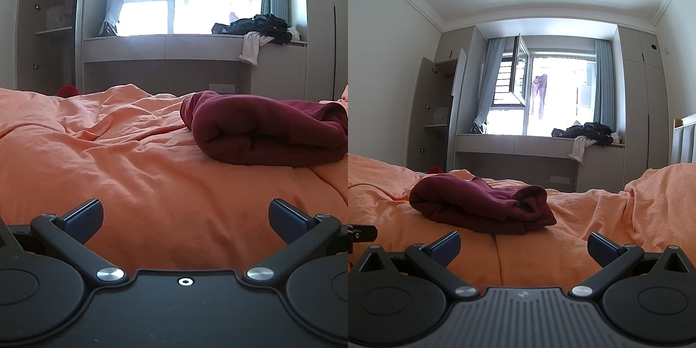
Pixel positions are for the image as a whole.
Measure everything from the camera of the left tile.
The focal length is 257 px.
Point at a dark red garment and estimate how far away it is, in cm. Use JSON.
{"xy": [268, 132], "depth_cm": 27.8}
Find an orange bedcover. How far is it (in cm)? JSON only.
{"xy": [80, 149], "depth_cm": 31.1}
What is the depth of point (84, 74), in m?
1.980
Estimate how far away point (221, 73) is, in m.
2.450
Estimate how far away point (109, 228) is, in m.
0.208
